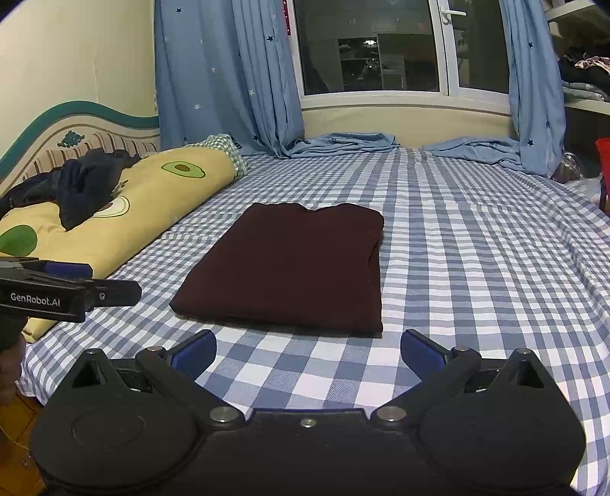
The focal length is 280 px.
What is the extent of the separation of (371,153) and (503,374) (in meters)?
1.311

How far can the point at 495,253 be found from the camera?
0.419 metres

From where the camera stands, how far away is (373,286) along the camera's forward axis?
338mm

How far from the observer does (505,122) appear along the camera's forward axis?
105.6 centimetres

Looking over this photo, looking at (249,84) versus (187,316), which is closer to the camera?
(187,316)

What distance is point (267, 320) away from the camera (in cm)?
33.3

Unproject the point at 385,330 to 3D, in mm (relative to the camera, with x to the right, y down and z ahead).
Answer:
(89, 78, 313)

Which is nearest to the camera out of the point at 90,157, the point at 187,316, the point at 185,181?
the point at 187,316

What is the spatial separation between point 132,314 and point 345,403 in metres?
0.350

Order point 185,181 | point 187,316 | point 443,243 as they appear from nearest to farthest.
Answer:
point 187,316, point 443,243, point 185,181

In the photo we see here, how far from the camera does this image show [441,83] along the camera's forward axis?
45.83 inches

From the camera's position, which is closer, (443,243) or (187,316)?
(187,316)

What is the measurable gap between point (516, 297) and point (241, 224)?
494mm

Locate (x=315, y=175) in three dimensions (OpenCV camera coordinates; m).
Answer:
(0.025, -0.304, 0.961)

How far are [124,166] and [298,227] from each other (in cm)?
80.8

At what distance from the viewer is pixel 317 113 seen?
134.7 centimetres

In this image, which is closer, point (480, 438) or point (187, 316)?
point (480, 438)

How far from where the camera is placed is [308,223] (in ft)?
1.686

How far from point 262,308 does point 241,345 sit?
50mm

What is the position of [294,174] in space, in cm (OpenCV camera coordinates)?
(-5.2, -32.3, 101.2)

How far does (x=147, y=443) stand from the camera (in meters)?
0.041

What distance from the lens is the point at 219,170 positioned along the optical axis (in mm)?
912

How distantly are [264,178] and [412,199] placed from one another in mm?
581
